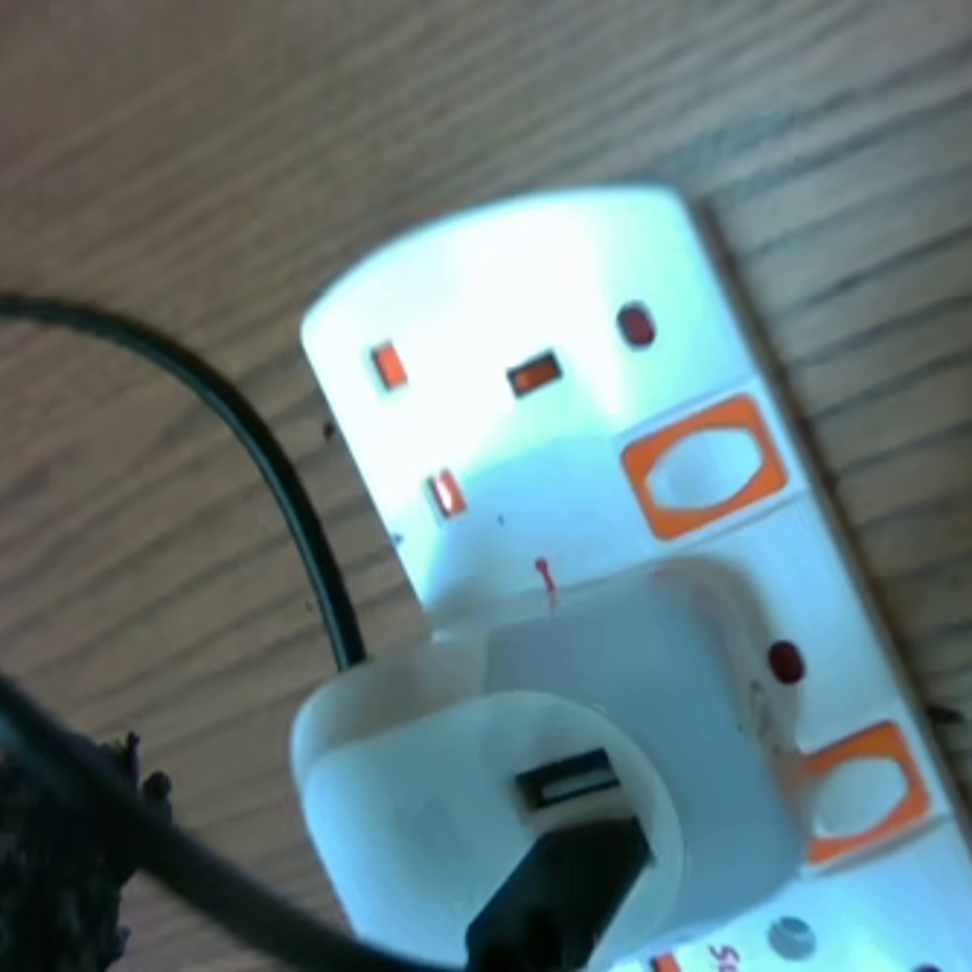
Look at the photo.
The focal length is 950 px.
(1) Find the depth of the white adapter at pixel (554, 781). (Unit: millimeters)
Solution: approximately 115 mm
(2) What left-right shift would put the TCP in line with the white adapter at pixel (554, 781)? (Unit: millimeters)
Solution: left 5 mm
